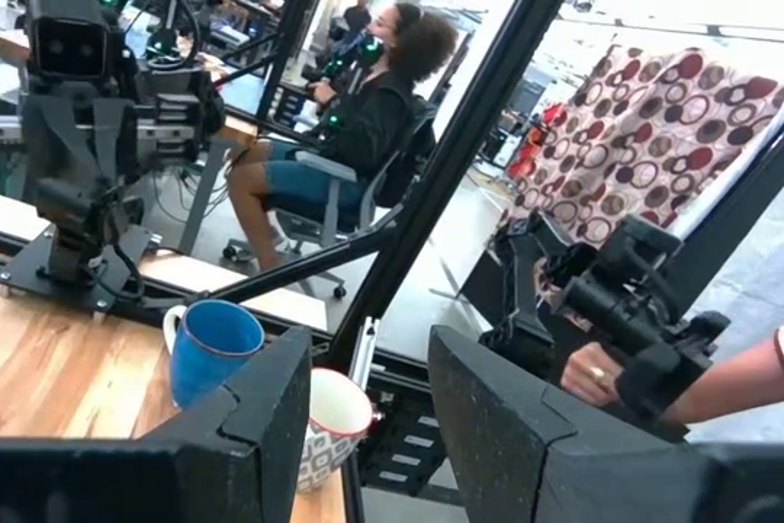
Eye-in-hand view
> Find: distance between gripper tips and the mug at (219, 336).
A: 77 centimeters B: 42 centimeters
B
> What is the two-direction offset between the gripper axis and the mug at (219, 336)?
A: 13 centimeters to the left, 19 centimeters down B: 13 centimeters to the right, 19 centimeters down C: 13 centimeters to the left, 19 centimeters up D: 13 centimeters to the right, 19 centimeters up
A
